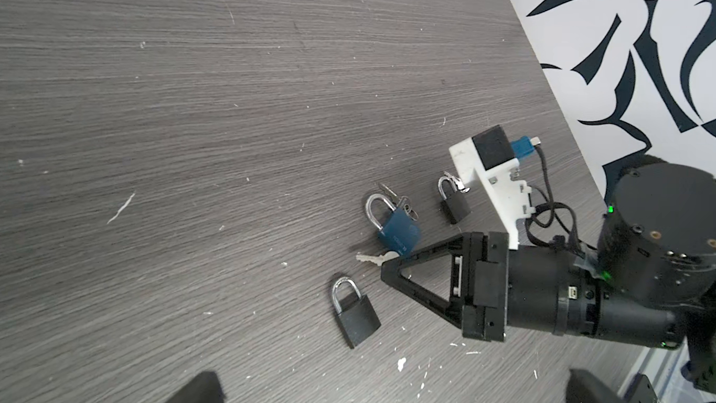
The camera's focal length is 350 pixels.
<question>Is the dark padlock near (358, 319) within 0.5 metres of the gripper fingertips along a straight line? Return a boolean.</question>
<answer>True</answer>
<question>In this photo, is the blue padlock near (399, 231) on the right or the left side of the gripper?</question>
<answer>Right</answer>
